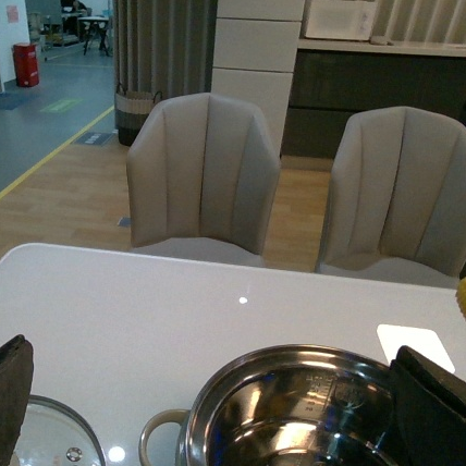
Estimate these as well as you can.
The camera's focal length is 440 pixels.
Input: Do we move right or left to line up with the pot at (287, 433)?
Output: Right.
Input: If the gripper moves 30 centimeters in the direction it points, is it still short of the pot at (287, 433), or not? Answer yes or no.
Output: No.
Input: For pointing straight at the pot at (287, 433), is the needed shift up or down in the camera frame?
Output: Down.
